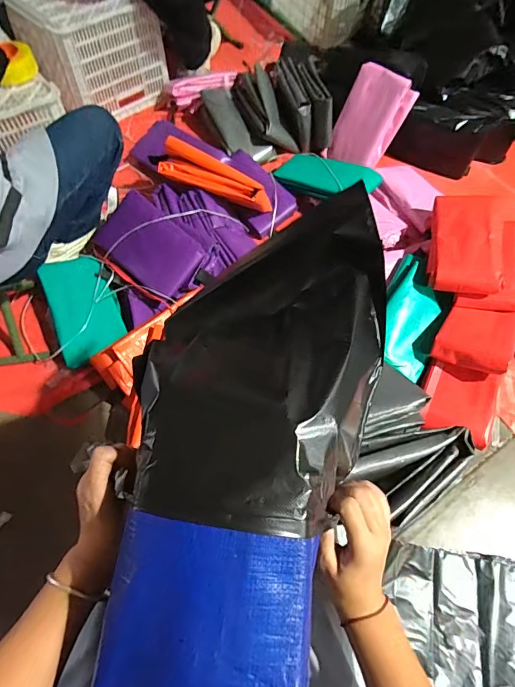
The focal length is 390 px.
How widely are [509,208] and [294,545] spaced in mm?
1470

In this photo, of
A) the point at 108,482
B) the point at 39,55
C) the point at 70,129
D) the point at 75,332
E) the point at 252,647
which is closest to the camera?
the point at 252,647

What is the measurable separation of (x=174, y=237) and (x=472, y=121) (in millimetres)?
1050

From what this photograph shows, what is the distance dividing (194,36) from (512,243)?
4.457 ft

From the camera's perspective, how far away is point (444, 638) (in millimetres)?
772

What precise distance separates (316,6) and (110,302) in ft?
5.07

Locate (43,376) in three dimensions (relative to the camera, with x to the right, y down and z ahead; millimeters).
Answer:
(-546, 85, 1003)

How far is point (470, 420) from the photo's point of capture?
2.965 ft

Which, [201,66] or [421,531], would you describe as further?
[201,66]

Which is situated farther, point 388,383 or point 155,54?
point 155,54

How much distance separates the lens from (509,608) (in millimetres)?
797

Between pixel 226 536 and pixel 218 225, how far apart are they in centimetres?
92.7

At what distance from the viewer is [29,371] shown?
0.99 metres

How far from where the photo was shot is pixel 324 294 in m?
0.45

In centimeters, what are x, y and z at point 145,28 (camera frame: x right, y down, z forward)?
(-38.2, -107.7, 134.1)

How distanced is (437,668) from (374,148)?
1392 mm

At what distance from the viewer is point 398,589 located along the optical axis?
0.81 m

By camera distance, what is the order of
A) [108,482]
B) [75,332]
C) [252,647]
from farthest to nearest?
[75,332]
[108,482]
[252,647]

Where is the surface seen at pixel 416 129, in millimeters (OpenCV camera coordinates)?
(534, -719, 1321)

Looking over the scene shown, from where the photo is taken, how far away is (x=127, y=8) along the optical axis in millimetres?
1275

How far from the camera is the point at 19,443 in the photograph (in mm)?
906

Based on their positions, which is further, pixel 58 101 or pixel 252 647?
pixel 58 101

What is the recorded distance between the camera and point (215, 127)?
1434 mm
